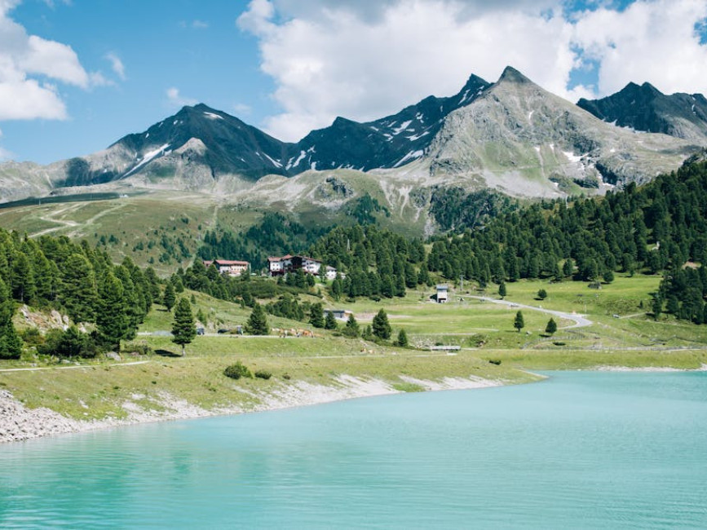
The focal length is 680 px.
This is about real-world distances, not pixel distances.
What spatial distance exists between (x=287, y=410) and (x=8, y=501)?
4306 cm

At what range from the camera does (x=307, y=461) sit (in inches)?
1825

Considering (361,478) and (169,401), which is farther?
(169,401)

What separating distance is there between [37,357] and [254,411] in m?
25.5

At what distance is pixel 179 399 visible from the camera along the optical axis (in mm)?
70399

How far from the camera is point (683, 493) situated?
3830 cm

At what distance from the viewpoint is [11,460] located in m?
44.6

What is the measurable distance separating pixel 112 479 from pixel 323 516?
15.0m

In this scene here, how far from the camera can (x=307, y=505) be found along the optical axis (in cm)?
3430

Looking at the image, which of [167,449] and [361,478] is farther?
[167,449]

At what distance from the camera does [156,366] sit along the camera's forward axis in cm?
7767

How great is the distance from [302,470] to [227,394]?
3457 centimetres

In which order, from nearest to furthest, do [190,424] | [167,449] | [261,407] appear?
1. [167,449]
2. [190,424]
3. [261,407]

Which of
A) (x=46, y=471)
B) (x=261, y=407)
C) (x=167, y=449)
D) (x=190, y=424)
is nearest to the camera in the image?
(x=46, y=471)

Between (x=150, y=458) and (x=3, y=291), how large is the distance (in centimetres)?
3575

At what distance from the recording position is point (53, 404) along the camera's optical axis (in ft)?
192

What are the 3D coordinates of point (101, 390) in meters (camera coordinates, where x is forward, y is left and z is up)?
(65.37, 24.61, -12.22)

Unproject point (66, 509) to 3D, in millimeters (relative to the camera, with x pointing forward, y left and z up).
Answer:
(33418, 14347, -12201)

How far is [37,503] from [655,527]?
99.3ft

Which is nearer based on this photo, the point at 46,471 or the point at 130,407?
the point at 46,471

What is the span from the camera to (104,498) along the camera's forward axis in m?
35.5

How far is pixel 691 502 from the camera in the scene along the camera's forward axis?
36.2 m

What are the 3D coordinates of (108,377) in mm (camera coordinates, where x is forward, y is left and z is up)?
(68549, 25047, -11555)
